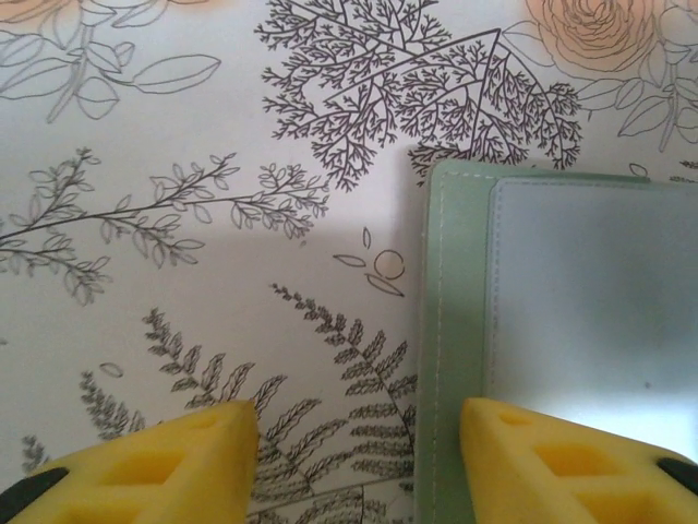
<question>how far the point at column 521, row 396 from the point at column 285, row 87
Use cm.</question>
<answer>Approximately 9.2 centimetres.</answer>
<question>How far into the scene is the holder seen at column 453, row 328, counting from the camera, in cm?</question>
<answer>It's 9.8 centimetres away.</answer>
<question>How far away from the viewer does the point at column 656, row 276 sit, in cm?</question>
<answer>The point at column 656, row 276 sits about 10.4 centimetres away.</answer>
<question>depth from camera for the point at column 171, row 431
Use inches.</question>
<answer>The depth is 2.8 inches.</answer>
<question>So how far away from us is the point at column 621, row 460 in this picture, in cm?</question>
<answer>It's about 6.2 centimetres away.</answer>
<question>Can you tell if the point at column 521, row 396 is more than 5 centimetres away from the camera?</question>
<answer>Yes.</answer>
